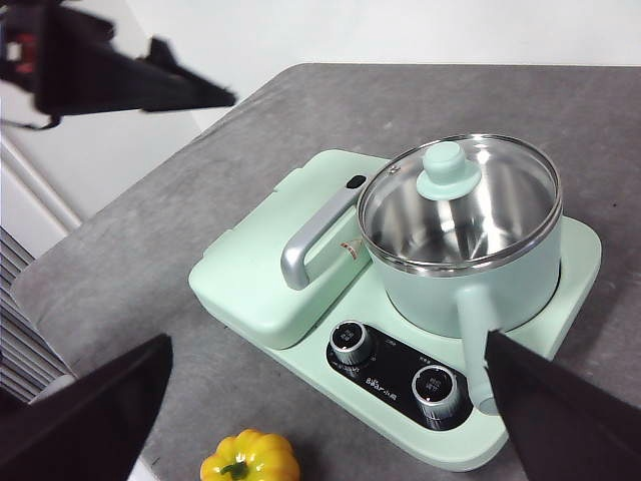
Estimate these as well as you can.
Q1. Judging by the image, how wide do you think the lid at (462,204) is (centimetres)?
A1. 10cm

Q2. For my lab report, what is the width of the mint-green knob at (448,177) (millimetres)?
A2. 43mm

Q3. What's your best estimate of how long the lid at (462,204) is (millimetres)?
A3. 150mm

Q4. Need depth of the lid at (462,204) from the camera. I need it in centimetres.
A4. 34cm

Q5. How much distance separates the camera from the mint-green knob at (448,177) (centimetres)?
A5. 33cm

